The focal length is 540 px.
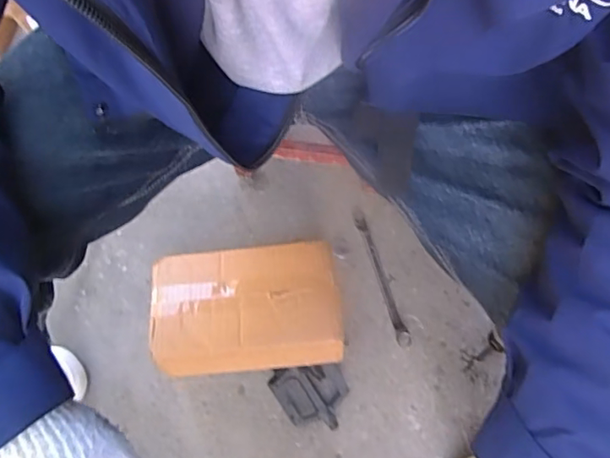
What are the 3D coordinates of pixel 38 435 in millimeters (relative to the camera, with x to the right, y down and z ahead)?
(-145, 112, 291)

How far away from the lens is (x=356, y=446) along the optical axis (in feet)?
2.578

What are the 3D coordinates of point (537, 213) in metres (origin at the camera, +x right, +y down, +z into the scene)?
(0.186, -0.013, 0.429)

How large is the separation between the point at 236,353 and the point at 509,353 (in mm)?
405

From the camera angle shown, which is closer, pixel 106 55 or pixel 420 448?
pixel 106 55

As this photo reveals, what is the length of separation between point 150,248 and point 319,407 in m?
0.358

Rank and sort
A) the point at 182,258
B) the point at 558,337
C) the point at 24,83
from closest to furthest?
the point at 558,337 → the point at 24,83 → the point at 182,258

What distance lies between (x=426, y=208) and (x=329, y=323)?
0.276 meters

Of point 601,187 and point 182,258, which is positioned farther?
point 182,258

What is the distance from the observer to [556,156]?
0.381 metres

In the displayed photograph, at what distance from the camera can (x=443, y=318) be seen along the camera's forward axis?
2.736ft

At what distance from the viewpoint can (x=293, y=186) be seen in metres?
0.890

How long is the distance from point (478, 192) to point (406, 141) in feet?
0.253

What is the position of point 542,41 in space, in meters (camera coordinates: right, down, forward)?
(0.133, -0.105, 0.300)

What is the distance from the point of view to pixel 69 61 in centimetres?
41.0

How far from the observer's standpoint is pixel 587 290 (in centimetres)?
33.2

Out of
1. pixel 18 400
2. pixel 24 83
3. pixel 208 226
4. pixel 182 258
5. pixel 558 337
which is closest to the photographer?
pixel 18 400

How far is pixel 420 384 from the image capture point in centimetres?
81.0

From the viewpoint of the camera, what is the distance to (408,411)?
0.800m

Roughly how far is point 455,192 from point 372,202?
16.86 inches

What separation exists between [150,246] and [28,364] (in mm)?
558

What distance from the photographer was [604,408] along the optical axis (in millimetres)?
315

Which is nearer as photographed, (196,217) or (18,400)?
(18,400)
